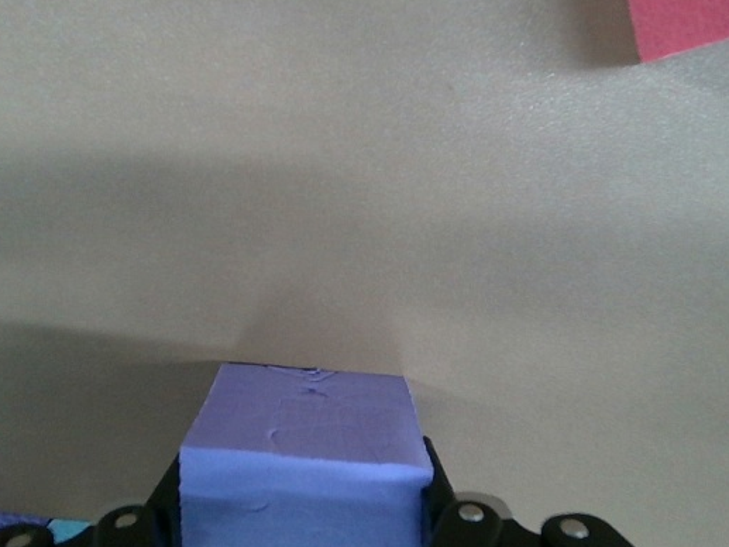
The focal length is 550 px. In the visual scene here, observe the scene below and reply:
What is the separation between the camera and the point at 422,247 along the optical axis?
0.171m

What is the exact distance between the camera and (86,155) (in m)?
0.164

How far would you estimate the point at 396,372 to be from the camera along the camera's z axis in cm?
18.1

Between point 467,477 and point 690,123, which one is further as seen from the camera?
point 467,477

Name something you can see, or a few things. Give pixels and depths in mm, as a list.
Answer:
- small matte periwinkle-purple cube (301,487): 121 mm

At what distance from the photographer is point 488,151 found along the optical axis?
0.165m

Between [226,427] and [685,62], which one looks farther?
[685,62]

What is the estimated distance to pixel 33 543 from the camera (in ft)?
0.335

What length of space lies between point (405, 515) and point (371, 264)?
76 mm

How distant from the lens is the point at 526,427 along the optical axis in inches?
7.33

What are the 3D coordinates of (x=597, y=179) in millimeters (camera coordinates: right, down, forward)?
(71, -29, 167)

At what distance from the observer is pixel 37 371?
0.180m

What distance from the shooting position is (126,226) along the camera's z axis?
16.9 cm

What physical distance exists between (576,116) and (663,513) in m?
0.141

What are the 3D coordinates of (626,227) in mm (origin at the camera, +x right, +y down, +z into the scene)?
(81, -14, 171)

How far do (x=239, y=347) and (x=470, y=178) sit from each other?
91 mm

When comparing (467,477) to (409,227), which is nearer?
(409,227)
